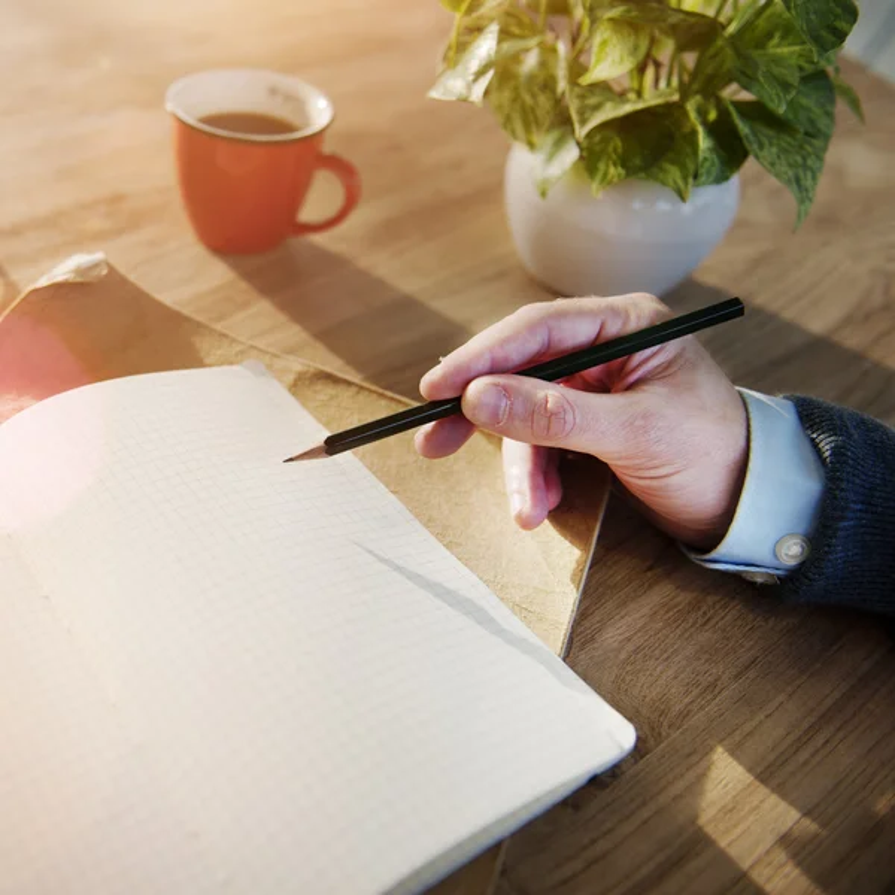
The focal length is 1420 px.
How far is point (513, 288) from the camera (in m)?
0.684
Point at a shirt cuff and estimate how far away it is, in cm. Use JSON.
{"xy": [771, 495], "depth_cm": 54.8}
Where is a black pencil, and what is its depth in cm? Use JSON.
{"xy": [539, 370], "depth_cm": 53.1}
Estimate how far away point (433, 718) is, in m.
0.450
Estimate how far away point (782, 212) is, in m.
0.784
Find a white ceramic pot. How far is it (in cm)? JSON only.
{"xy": [612, 231], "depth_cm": 62.6}
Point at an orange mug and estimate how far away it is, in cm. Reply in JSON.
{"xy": [252, 157], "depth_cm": 61.8}
